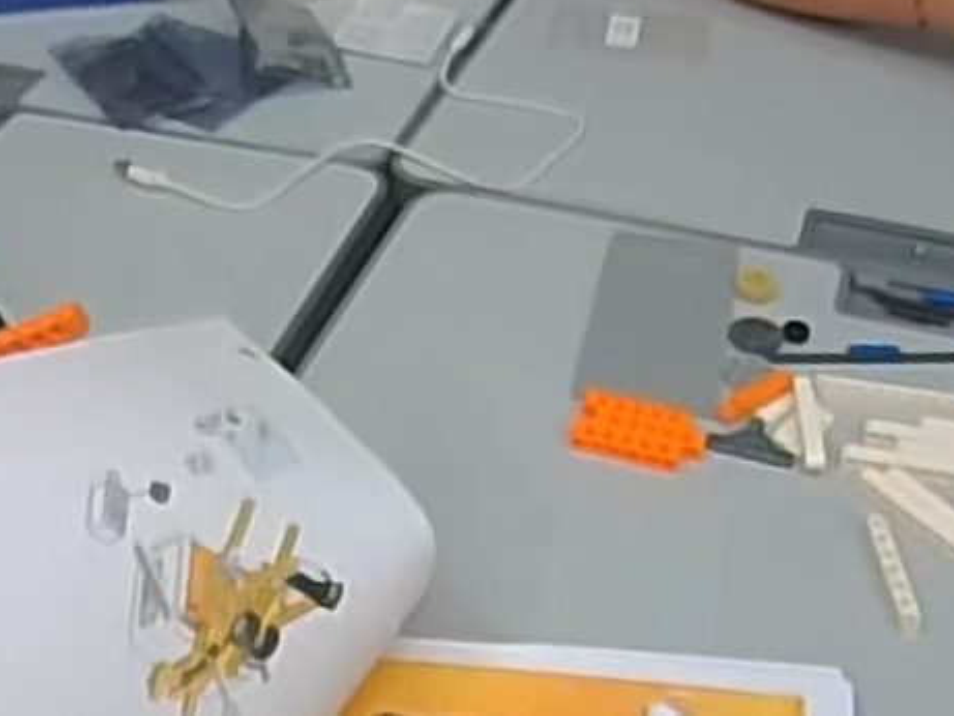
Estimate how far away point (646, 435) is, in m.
0.651
